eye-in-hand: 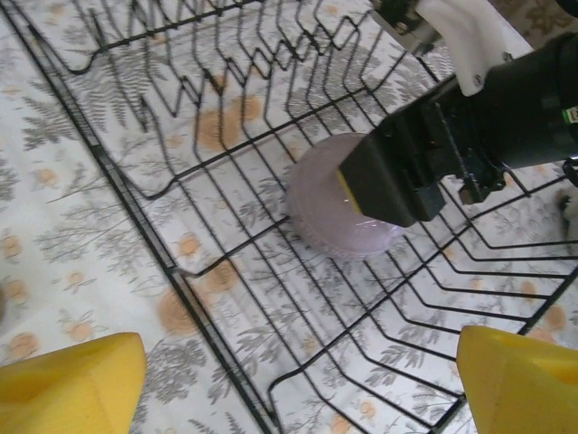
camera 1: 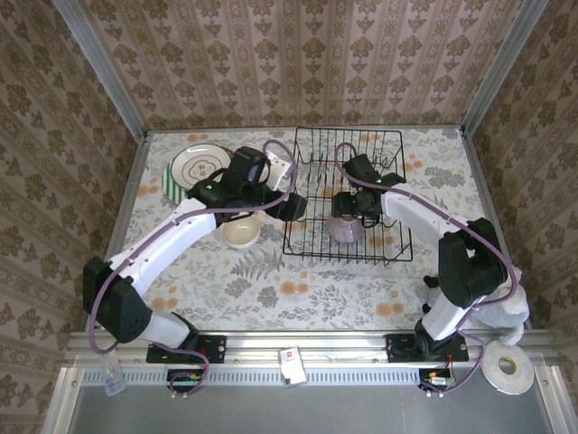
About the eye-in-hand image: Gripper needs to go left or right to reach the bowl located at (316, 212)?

Right.

